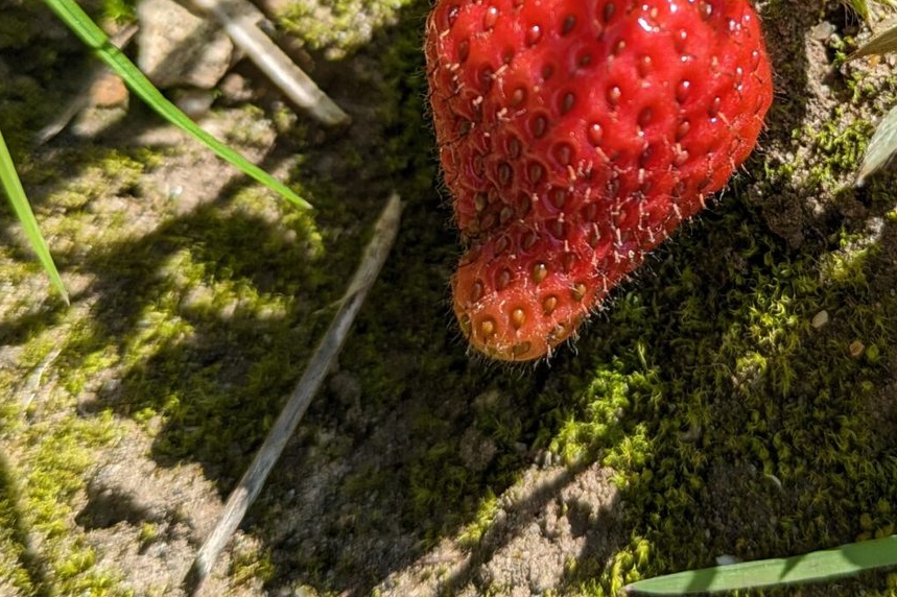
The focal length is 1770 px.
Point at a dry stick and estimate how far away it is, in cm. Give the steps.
Position in the image: (302, 390)
Edge pixels: (195, 586), (400, 198)
Size in pixels = sqrt((400 - 195)^2 + (586 - 198)^2) = 439 px
True size: about 3.4 cm
Distance = focal length * true size / size in pixels = 1770 * 3.4 / 439 = 13.7 cm
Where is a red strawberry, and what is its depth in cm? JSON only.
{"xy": [580, 117], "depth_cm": 12.2}
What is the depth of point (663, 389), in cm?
13.6
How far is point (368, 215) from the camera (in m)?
0.145
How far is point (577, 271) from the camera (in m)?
0.125
